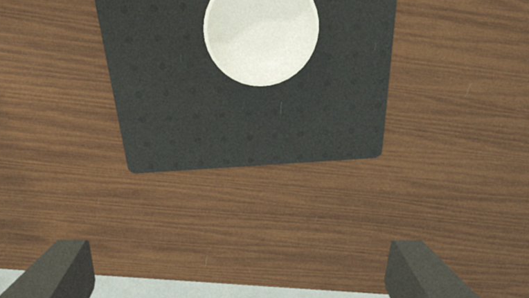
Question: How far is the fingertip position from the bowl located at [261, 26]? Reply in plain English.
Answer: From the end effector fingertips to the bowl it is 12.6 inches.

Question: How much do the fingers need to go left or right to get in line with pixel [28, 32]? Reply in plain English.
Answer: The arm's lateral step to align the jaws with pixel [28, 32] is 8.3 inches left.

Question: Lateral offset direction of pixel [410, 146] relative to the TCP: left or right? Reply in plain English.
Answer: Aligning the TCP with pixel [410, 146] requires a shift to the right.

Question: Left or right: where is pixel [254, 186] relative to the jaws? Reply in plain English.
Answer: To line up with pixel [254, 186], the gripper must shift right.

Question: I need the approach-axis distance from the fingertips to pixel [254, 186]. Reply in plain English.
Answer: The along-axis distance from the fingertips to pixel [254, 186] works out to 13.0 inches.

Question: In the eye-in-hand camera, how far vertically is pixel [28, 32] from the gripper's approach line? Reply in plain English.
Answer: To line the gripper up with pixel [28, 32] in its own frame, it must move 0.6 inches up.

